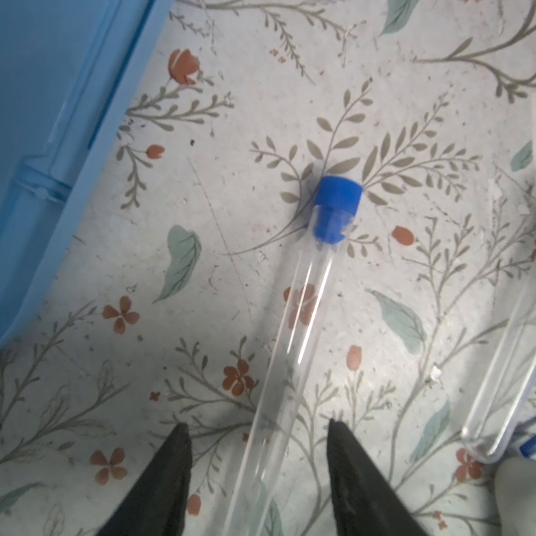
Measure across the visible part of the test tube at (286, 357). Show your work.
Real size ≈ 1.6 cm
Edge pixels: (272, 353), (310, 364)
Size in pixels = √((310 - 272)² + (364 - 353)²) = 40 px
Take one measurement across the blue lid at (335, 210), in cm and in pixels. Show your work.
Real size ≈ 1.4 cm
Edge pixels: (315, 203), (353, 216)
Size in pixels = √((353 - 315)² + (216 - 203)²) = 40 px
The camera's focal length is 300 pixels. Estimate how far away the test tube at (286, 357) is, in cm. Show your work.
Depth = focal length · real size / size in pixels = 300 · 1.6 / 40 = 12.0 cm
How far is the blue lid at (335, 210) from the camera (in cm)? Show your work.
Depth = focal length · real size / size in pixels = 300 · 1.4 / 40 = 10.5 cm
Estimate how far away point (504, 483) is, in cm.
11.9
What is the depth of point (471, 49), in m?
0.118
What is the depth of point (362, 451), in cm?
7.9
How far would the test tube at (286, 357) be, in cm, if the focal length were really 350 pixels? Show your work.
Depth = focal length · real size / size in pixels = 350 · 1.6 / 40 = 14.0 cm
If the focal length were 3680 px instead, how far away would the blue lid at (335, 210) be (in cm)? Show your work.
Depth = focal length · real size / size in pixels = 3680 · 1.4 / 40 = 128.8 cm
